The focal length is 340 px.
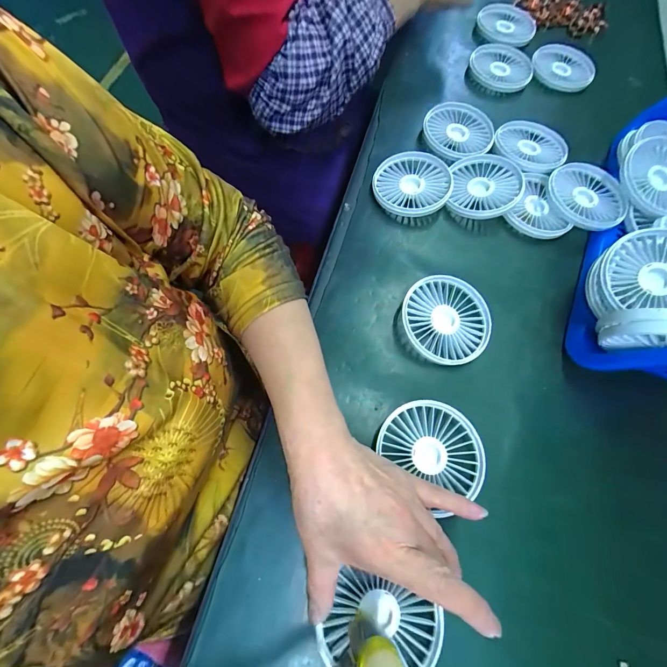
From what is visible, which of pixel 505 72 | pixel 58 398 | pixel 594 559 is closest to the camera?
pixel 58 398

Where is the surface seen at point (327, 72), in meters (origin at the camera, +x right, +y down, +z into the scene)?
(-0.007, -0.301, 0.386)

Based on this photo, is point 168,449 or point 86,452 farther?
point 168,449

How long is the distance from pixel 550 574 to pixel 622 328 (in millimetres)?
208

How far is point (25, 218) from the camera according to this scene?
0.133m

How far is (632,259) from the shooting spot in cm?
30.2

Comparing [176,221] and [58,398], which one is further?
[176,221]

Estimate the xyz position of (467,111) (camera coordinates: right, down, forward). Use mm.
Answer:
(179, -297, 448)

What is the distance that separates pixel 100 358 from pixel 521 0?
2.779ft

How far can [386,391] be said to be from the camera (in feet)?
1.016

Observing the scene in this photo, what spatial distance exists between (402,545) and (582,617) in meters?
0.185

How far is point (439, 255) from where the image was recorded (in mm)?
371

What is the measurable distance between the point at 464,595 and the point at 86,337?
245mm

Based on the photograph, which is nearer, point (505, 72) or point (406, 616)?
point (406, 616)

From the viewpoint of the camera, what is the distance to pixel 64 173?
0.506ft

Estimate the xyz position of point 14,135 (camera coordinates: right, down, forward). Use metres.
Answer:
(-0.129, -0.080, 0.135)

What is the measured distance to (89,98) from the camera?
169 millimetres

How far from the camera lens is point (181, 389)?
0.620 ft

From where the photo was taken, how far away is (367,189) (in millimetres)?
395

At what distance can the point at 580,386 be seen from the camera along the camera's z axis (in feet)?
1.082

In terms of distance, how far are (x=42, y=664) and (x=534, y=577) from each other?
1.047 ft

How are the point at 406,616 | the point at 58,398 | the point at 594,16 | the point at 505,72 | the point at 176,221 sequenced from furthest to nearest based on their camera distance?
the point at 594,16
the point at 505,72
the point at 406,616
the point at 176,221
the point at 58,398

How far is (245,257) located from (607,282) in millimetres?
316
